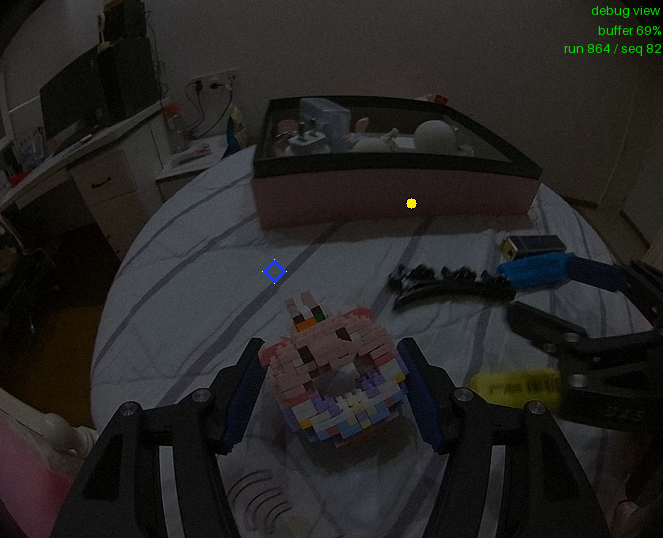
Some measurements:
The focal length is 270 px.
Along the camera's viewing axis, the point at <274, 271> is 17 cm out.
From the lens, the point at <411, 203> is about 21 cm away.
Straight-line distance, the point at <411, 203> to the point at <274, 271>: 12 cm.
